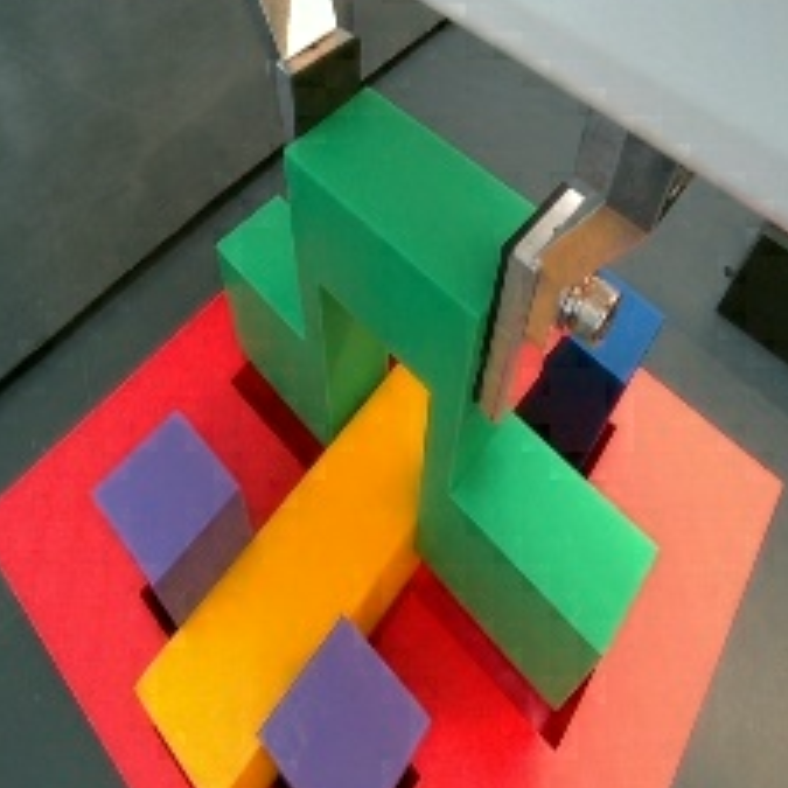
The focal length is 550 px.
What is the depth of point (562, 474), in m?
0.163
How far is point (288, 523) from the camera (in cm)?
17.8
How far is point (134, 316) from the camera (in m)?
0.320
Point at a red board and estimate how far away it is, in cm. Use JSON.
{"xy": [485, 775], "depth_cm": 17.3}
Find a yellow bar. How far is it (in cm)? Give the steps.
Pixel: (341, 544)
Opposite edges: (249, 550), (365, 628)
Size in the image = sqrt((365 - 249)^2 + (628 - 550)^2) = 140 px
Actual size ≈ 4.2 cm
Depth = focal length * actual size / size in the image = 550 * 4.2 / 140 = 16.5 cm
